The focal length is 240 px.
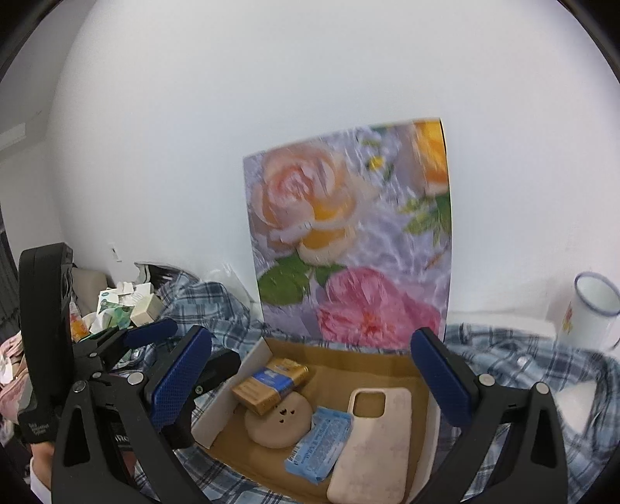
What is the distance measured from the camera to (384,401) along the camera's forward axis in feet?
0.724

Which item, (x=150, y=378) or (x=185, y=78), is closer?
(x=150, y=378)

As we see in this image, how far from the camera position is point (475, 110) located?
0.199 m

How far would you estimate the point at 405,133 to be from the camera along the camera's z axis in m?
0.229

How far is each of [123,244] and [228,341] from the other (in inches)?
27.50

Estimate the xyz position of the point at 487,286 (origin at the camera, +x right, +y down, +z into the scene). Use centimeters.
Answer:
(26.5, 4.0, 28.1)

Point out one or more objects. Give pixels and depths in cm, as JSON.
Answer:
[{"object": "pale blue crinkled tissue packet", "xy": [320, 446], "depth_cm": 17.2}, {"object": "yellow-and-blue cigarette pack", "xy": [271, 382], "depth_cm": 25.1}, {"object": "cream soft phone case", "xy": [374, 442], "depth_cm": 17.7}]

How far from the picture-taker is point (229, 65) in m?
0.285

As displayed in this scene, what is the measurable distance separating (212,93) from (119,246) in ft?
2.452

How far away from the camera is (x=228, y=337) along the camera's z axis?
34.2cm

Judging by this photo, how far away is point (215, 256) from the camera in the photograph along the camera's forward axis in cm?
46.7

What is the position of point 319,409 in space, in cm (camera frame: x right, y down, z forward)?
(1.1, 15.5, 21.2)

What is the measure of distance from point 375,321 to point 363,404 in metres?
0.112

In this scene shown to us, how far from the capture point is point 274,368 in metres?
0.281

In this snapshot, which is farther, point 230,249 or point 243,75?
point 230,249

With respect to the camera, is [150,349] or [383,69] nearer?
[383,69]

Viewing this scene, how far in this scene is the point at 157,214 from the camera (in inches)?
20.16

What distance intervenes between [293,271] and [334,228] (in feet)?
0.297
